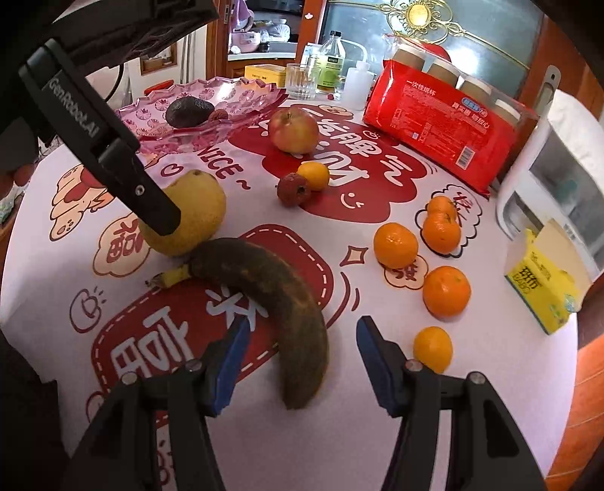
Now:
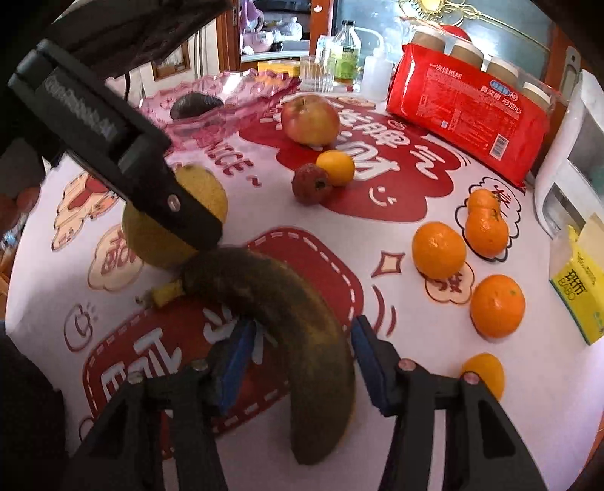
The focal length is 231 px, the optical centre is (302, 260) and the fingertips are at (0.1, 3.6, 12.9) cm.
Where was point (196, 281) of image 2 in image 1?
[202, 265]
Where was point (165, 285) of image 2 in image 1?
[173, 270]
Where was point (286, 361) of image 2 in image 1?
[276, 328]
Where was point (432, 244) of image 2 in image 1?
[389, 241]
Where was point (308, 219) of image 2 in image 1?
[290, 218]
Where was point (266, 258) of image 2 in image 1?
[261, 248]
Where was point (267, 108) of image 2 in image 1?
[256, 119]
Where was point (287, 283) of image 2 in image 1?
[278, 268]
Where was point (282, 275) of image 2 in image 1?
[274, 261]
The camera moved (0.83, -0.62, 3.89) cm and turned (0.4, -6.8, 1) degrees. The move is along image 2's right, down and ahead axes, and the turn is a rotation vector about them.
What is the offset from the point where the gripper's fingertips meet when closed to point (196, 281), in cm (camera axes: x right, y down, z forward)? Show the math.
Match in image 1: (202, 265)
Lens distortion: small
Without the rotation = (202, 265) rotated by (-0.4, 6.8, -1) degrees = (233, 268)
Parallax in x = 233 − 196 = 37 px
Pixels from centre = 233 − 302 = -69 px
Depth = (focal length × move right − pixels from centre × move ahead) ÷ parallax = (231 × 0.83 − (-69) × 3.89) ÷ 37 = (191.73 − (-268.41)) ÷ 37 = 460.14 ÷ 37 = 12.4 cm
Right of the camera ≈ -6.2 cm
Down from the camera ≈ 1.2 cm
From the fingertips = (right, down, depth) − fingertips = (-6.2, 1.2, 12.4) − (0.1, 3.6, 12.9) = (-6.3, -2.4, -0.5) cm
Would the fingertips close on that exact spot? no
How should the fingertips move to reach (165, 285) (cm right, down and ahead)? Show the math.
Match in image 1: (173, 270)
Lens distortion: large, but it has little effect on this depth
Without the rotation = (173, 270) rotated by (-0.4, 6.8, -1) degrees = (207, 273)
Parallax in x = 207 − 165 = 42 px
Pixels from centre = 207 − 302 = -95 px
Depth = (focal length × move right − pixels from centre × move ahead) ÷ parallax = (231 × 0.83 − (-95) × 3.89) ÷ 42 = (191.73 − (-369.55)) ÷ 42 = 561.28 ÷ 42 = 13.4 cm
Right of the camera ≈ -9.1 cm
Down from the camera ≈ 1.7 cm
From the fingertips = (right, down, depth) − fingertips = (-9.1, 1.7, 13.4) − (0.1, 3.6, 12.9) = (-9.2, -1.9, 0.5) cm
Would the fingertips close on that exact spot? no
